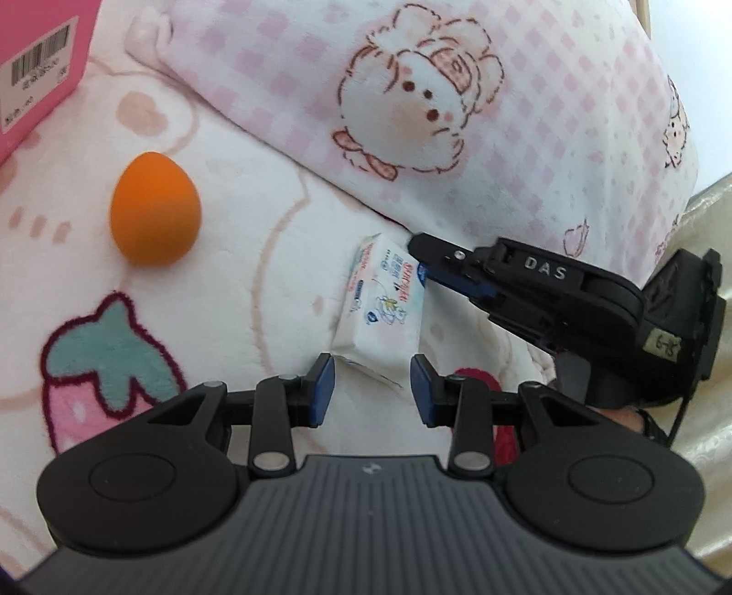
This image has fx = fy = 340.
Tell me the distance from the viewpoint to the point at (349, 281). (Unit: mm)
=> Approximately 193 mm
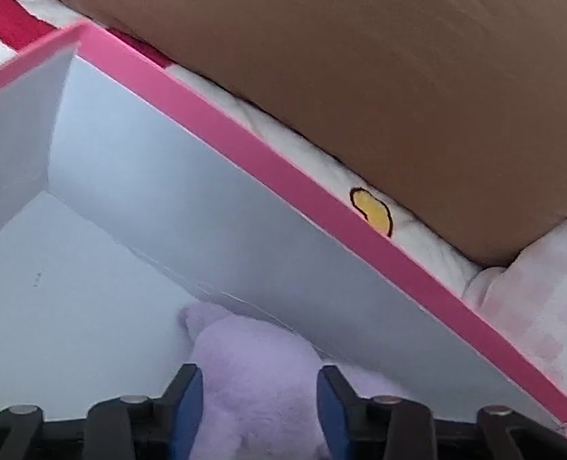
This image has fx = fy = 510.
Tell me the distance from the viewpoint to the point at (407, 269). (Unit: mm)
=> Approximately 190 mm
